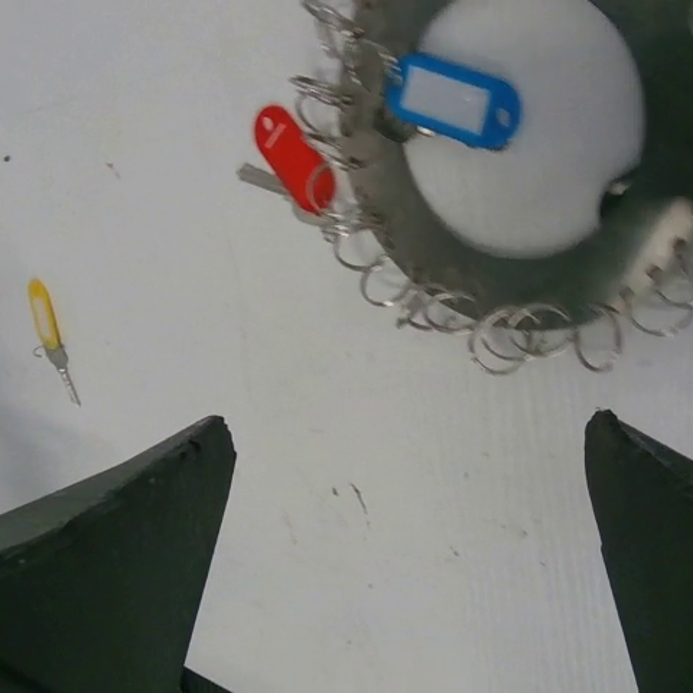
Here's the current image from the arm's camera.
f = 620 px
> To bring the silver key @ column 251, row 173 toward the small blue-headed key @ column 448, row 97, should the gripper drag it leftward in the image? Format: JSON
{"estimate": "no"}
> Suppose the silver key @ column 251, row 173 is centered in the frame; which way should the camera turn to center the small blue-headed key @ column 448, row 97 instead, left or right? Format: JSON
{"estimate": "right"}
